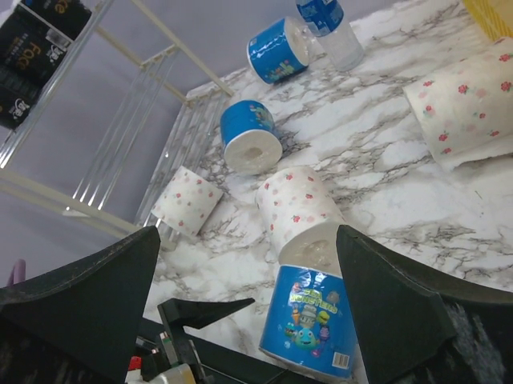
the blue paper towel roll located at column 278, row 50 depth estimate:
67 cm.
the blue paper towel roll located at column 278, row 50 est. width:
13 cm.
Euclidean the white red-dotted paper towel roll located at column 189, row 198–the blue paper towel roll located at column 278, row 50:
36 cm.
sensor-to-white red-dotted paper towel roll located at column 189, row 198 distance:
62 cm.
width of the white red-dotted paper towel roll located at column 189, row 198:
10 cm.
